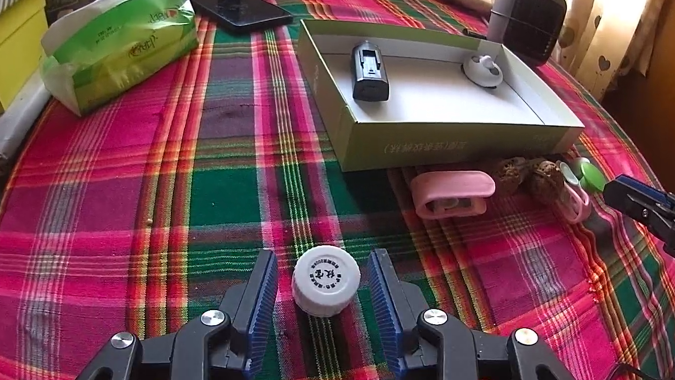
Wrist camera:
0.015m of clearance, enough for the white bottle cap? Answer yes or no. -> no
What's the spatial distance between the green tissue pack at (150, 29) and the white bottle cap at (326, 276) in metres? -> 0.229m
